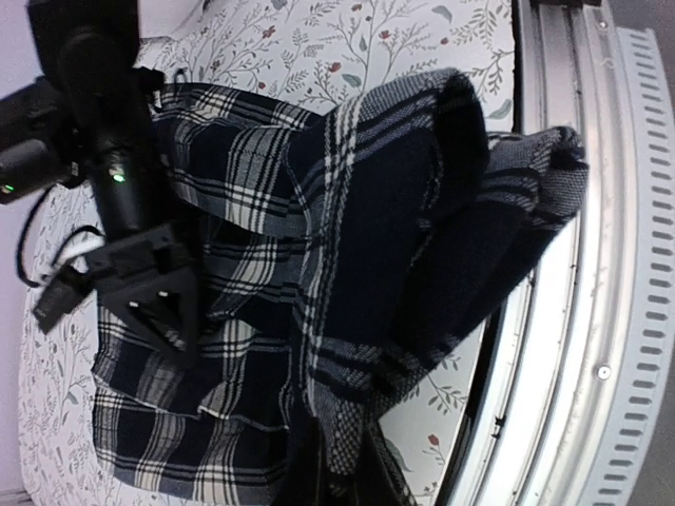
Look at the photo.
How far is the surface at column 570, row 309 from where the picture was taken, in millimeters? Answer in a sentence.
The surface at column 570, row 309 has a depth from the camera of 193 millimeters.
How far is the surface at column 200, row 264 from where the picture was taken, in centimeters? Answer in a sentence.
The estimated depth of the surface at column 200, row 264 from the camera is 21.0 centimeters.
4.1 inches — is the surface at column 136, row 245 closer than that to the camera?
no
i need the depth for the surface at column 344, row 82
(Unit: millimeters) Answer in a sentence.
The range from the camera to the surface at column 344, row 82 is 294 millimeters.
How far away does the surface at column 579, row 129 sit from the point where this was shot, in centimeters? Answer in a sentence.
The distance between the lens and the surface at column 579, row 129 is 20.8 centimeters.
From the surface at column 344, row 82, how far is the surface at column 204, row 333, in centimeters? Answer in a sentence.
As the crow flies, the surface at column 344, row 82 to the surface at column 204, row 333 is 23.6 centimeters.
